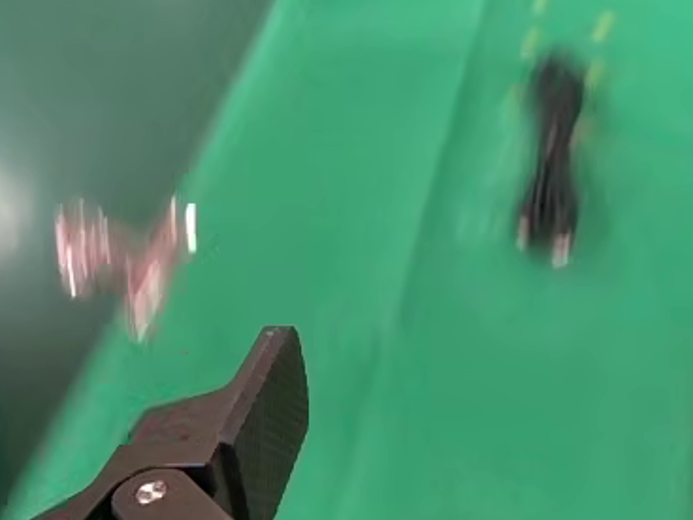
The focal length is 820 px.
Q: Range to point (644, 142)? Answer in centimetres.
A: Maybe 62.1 centimetres.
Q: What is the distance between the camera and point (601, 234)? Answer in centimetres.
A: The camera is 57.4 centimetres from point (601, 234).
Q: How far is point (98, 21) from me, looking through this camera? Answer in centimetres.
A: 55.8 centimetres.
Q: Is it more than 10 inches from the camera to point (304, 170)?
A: yes
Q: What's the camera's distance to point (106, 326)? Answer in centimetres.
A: The depth is 47.6 centimetres.
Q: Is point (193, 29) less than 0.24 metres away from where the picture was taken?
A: no
